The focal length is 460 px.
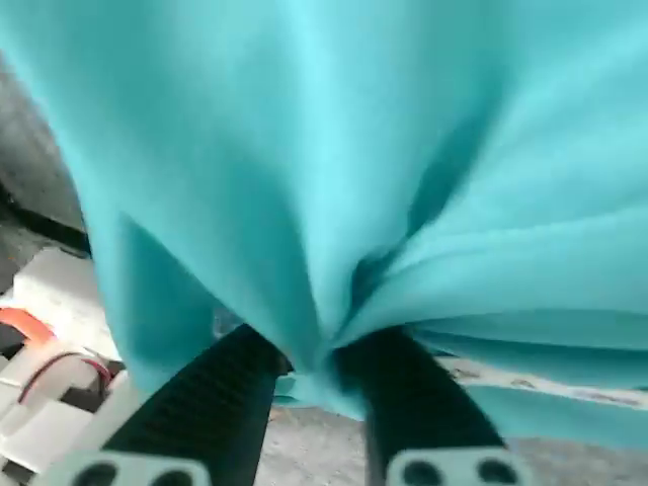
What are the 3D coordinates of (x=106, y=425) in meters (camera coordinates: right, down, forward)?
(-0.070, 0.056, 0.141)

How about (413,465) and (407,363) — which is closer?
(413,465)

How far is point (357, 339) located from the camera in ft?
0.38

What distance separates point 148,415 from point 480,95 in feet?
0.26

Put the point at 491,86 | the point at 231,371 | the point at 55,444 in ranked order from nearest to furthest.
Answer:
the point at 491,86
the point at 231,371
the point at 55,444

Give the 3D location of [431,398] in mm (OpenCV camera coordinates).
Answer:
(20, 31, 91)

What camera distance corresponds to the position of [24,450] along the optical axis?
143 mm

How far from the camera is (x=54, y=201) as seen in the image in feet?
0.47

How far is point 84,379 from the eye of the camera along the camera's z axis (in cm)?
16.8

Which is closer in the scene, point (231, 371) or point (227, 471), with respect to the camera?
point (227, 471)

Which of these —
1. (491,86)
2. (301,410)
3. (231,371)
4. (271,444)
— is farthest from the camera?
(271,444)

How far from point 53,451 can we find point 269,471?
13.7cm

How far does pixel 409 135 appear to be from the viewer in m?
0.08

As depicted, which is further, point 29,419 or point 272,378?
point 29,419

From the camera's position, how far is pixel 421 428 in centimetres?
8.4

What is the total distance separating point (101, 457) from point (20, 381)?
4.79 inches

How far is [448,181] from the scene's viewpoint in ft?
0.27

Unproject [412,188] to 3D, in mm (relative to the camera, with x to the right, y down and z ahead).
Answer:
(15, -10, 84)

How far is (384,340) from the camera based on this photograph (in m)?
0.11

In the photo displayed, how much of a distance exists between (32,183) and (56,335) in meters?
0.06

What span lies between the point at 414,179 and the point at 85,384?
0.15m

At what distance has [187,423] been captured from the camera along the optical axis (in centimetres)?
8.5

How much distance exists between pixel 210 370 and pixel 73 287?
77 millimetres
